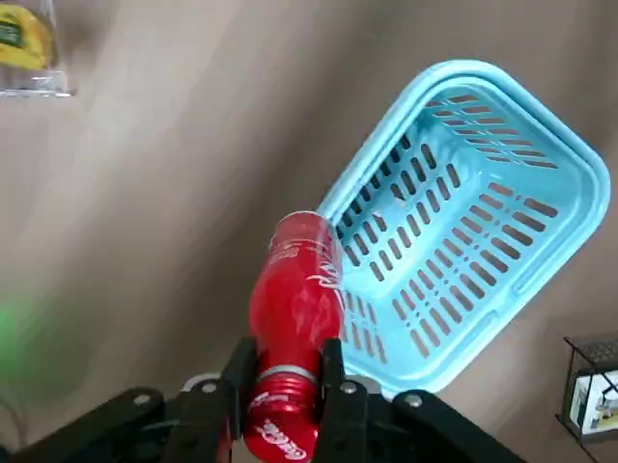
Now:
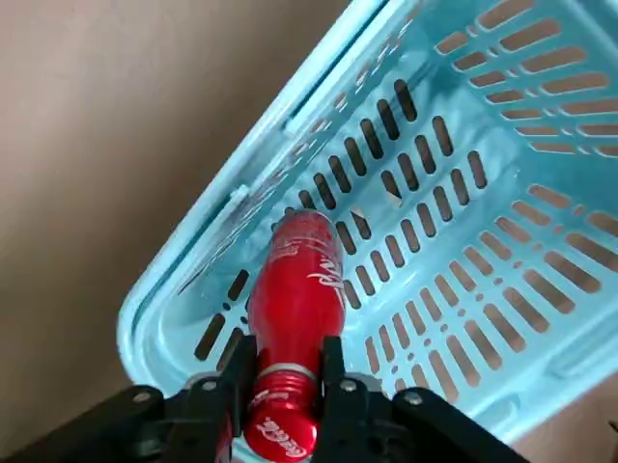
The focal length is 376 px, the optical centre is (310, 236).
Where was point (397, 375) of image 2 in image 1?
[420, 317]
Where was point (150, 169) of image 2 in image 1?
[229, 201]
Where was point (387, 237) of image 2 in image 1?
[398, 228]
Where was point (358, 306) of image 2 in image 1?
[382, 279]
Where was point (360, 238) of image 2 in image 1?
[380, 231]
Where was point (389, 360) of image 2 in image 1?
[412, 309]
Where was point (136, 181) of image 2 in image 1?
[219, 211]
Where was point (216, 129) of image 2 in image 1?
[275, 169]
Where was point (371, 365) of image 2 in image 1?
[400, 315]
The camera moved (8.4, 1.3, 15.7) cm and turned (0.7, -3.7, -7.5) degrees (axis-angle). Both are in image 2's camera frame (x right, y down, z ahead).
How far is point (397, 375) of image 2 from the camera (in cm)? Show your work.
Match in image 1: (420, 317)
Lens distortion: small
With the camera's turn undone = (420, 317) rotated by (-0.7, 3.7, 7.5) degrees = (435, 339)
Shift in x = 435 - 397 = 38 px
Pixels from centre = 435 - 310 = 125 px
Depth = (focal length · move right - pixels from centre · move ahead) / shift = (376 · 8.4 - 125 · 15.7) / 38 = (3158.4 - 1962.5) / 38 = 1195.9 / 38 = 31.5 cm
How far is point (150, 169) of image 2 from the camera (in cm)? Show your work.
Match in image 1: (229, 201)
Lens distortion: small
With the camera's turn undone = (229, 201) rotated by (-0.7, 3.7, 7.5) degrees = (259, 197)
Shift in x = 259 - 150 = 109 px
Pixels from centre = 259 - 310 = -51 px
Depth = (focal length · move right - pixels from centre · move ahead) / shift = (376 · 8.4 - (-51) · 15.7) / 109 = (3158.4 - (-800.7)) / 109 = 3959.1 / 109 = 36.3 cm
